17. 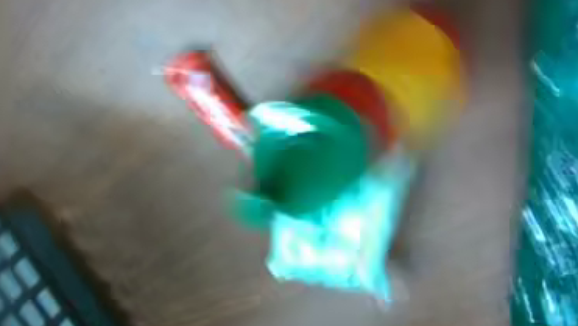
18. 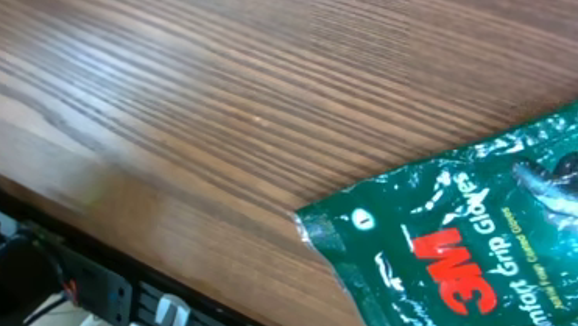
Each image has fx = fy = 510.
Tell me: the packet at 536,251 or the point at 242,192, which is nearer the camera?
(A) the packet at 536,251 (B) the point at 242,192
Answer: (A)
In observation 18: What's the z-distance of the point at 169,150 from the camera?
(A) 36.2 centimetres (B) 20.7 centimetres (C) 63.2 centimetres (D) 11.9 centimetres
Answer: (A)
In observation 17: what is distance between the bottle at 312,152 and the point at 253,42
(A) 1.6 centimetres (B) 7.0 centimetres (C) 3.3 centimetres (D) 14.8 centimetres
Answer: (D)
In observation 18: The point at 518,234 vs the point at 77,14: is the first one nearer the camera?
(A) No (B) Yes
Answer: (B)
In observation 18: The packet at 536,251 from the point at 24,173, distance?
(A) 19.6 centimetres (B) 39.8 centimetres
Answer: (B)
